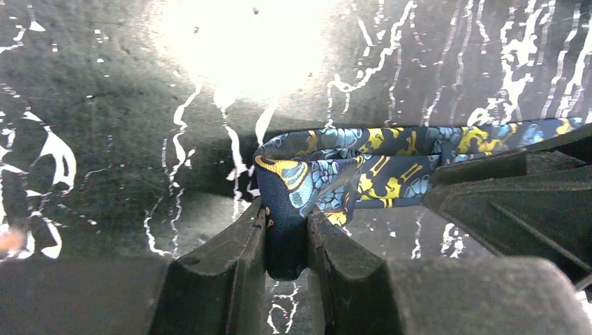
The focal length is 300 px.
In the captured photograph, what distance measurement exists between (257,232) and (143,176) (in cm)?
9.2

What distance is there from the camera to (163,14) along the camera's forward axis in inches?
5.68

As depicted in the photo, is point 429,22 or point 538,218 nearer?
point 538,218

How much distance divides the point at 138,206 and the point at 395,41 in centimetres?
19.2

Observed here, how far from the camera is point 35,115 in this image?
0.134 metres

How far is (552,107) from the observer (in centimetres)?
30.2

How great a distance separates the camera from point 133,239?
0.549ft

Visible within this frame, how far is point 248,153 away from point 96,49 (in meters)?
0.090

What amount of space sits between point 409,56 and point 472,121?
95 mm

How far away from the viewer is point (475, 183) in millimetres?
166

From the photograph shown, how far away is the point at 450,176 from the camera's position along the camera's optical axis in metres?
0.202

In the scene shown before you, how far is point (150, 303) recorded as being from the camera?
1.20 inches

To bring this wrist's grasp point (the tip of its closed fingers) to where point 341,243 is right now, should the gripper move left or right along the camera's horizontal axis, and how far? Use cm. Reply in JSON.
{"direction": "right", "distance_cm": 1.7}

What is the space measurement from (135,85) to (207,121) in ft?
0.129

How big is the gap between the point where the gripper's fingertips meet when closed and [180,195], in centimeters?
6.4

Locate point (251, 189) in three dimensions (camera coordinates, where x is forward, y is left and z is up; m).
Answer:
(0.189, 0.024, -0.012)

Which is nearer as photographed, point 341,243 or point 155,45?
point 341,243

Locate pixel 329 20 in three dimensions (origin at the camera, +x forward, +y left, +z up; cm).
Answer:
(18.0, -2.3, 9.0)

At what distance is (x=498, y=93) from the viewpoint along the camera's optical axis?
26.1 cm

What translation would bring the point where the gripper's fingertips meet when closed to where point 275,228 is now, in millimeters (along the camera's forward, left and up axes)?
(-29, 4, -5)

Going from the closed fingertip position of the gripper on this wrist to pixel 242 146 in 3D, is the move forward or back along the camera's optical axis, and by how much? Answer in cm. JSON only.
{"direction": "forward", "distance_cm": 2.9}

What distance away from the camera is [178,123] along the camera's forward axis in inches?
6.32

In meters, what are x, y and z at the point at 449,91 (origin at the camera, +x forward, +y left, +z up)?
(0.237, -0.126, 0.062)

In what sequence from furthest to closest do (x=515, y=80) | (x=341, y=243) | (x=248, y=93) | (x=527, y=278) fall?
(x=515, y=80) → (x=248, y=93) → (x=341, y=243) → (x=527, y=278)

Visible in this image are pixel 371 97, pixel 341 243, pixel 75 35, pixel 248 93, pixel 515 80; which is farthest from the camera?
pixel 515 80

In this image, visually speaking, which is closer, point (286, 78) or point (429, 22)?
point (286, 78)

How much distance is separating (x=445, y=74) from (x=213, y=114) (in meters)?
0.179
